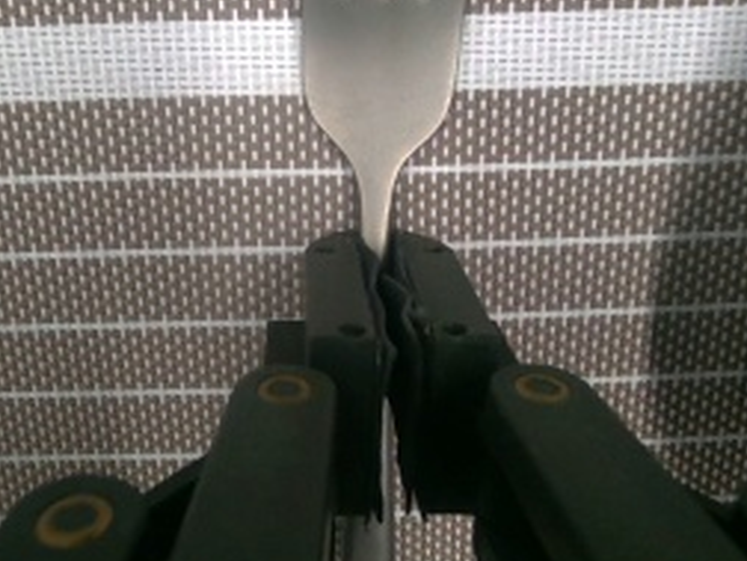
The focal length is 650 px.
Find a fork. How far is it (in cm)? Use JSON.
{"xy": [380, 51], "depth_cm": 9.7}
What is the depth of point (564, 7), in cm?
9.7
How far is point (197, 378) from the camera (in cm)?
11.4
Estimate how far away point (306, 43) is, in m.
0.10
